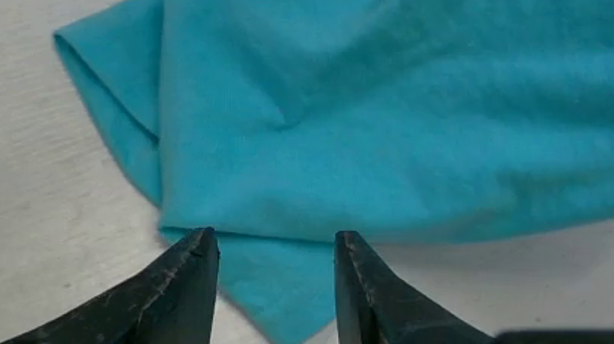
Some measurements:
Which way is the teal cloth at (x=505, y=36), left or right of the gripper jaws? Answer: Right
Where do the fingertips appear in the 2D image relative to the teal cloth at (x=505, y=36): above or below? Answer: Below
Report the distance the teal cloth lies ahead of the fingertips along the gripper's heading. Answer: Approximately 8.0 centimeters
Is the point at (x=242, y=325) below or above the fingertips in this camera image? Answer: Below
